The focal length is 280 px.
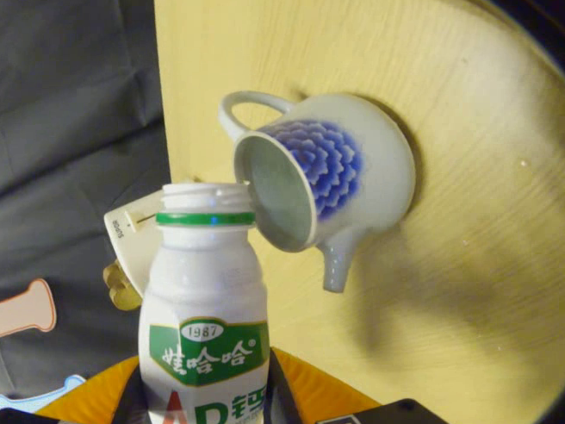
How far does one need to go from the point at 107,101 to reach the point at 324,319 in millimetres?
617

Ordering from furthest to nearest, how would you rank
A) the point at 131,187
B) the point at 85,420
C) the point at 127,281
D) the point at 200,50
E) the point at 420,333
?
the point at 131,187 > the point at 127,281 > the point at 200,50 > the point at 420,333 > the point at 85,420

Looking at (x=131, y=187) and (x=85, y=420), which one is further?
(x=131, y=187)

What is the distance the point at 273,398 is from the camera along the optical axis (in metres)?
0.09

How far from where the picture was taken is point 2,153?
32.7cm

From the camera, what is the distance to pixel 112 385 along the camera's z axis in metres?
0.07

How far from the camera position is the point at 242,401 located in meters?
0.08

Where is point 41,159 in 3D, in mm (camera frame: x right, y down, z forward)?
(-466, -142, 388)

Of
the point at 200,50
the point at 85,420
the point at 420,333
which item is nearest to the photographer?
the point at 85,420

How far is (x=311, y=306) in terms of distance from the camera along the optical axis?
0.31 metres

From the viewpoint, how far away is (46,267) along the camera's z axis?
0.41 meters

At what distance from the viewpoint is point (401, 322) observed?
19.4 cm

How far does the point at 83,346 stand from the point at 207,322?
508 mm

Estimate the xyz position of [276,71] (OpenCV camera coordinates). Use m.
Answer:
(0.004, -0.127, 0.195)

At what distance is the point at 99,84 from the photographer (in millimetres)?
450

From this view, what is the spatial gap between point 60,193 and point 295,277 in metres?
0.50

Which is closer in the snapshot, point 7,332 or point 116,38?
point 7,332

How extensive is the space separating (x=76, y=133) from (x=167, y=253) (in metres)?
0.55

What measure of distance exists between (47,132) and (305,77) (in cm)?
53.5

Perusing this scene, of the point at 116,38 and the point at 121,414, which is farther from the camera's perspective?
the point at 116,38

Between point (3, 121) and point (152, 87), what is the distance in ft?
1.18

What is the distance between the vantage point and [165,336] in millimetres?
78

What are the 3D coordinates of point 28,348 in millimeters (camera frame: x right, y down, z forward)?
(-479, 308, 301)
